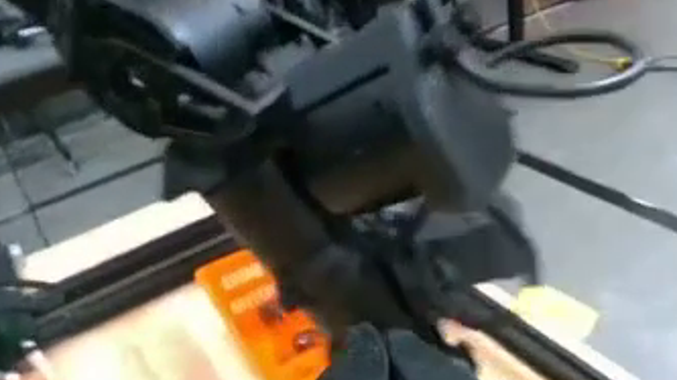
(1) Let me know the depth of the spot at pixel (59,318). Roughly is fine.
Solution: The depth is 594 mm.
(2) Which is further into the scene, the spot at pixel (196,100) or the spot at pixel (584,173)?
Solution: The spot at pixel (584,173).
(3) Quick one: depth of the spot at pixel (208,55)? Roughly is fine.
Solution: Roughly 260 mm from the viewpoint.
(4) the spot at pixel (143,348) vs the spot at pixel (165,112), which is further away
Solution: The spot at pixel (143,348), I'd say.
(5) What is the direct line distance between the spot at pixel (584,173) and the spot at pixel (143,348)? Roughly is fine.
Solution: approx 2044 mm
